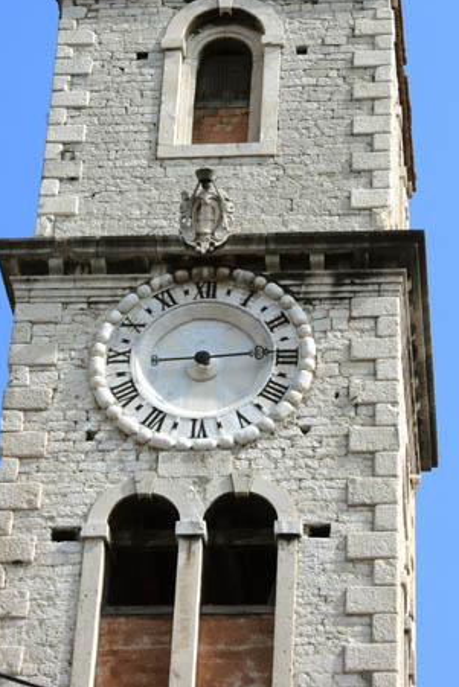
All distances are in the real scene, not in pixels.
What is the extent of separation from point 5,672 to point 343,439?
410 cm

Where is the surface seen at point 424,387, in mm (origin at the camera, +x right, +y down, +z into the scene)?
(2152, 488, 30672)

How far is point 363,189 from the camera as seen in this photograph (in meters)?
29.6

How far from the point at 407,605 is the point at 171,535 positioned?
9.65 ft

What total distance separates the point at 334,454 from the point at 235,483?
1.04 metres

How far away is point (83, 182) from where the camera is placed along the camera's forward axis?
30.1 meters

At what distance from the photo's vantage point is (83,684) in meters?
26.0

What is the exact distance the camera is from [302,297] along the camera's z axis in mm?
28585

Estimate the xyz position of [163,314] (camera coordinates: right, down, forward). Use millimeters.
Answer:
(-675, -298, 28633)

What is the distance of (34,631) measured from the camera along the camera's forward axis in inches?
1043

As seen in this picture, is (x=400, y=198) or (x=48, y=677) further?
(x=400, y=198)

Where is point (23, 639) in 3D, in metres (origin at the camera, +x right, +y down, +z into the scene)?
(-1.95, 2.80, 26.46)

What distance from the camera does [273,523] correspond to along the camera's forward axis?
89.0 feet

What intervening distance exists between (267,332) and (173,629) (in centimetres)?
358

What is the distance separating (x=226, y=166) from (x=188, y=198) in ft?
2.95

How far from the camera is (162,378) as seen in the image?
2829 cm

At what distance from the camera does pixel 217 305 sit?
93.9 feet

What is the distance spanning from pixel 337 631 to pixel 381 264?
4.39m

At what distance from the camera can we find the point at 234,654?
26291 mm

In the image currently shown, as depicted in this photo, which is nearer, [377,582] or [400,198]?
[377,582]
